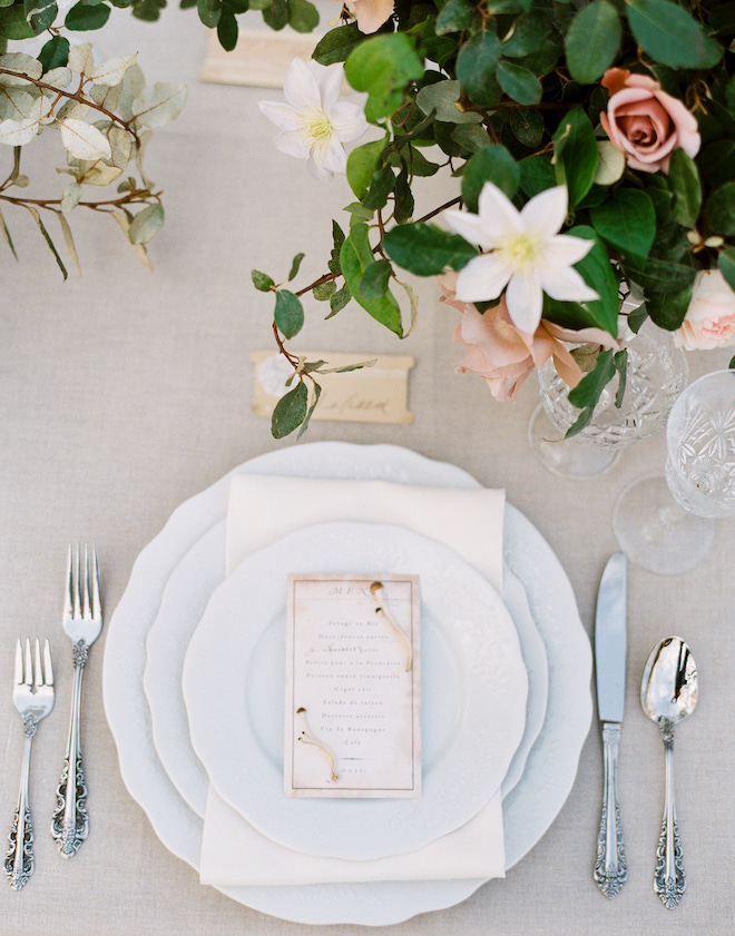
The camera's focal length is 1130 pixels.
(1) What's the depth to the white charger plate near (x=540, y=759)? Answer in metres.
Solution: The range from the camera to the white charger plate near (x=540, y=759) is 0.72 meters.
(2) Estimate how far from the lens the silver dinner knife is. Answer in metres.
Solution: The camera is separated from the silver dinner knife by 0.75 meters.
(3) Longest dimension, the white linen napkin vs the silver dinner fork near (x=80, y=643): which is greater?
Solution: If the white linen napkin and the silver dinner fork near (x=80, y=643) were placed side by side, the bigger would be the white linen napkin.
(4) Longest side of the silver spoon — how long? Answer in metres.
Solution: From one end to the other, the silver spoon is roughly 0.18 meters.
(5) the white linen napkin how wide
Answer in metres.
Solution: The physical width of the white linen napkin comes out to 0.18 meters.
